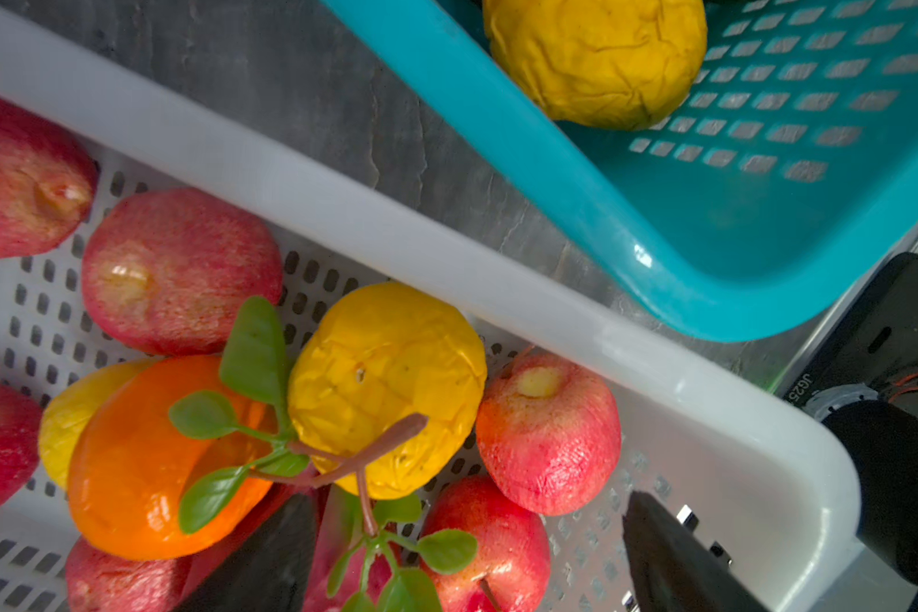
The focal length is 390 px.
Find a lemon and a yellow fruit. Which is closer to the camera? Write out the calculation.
Lemon: at (74, 405), depth ≈ 14.0 cm
Yellow fruit: at (392, 359), depth ≈ 11.5 cm
Comparison: 11.5 < 14.0
Closer: yellow fruit
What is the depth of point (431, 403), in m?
0.114
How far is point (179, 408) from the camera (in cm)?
11.0
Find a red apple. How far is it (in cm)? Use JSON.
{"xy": [546, 419], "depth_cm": 14.7}
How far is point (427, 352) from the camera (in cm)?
11.6
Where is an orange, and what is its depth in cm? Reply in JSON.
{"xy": [135, 468], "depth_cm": 11.2}
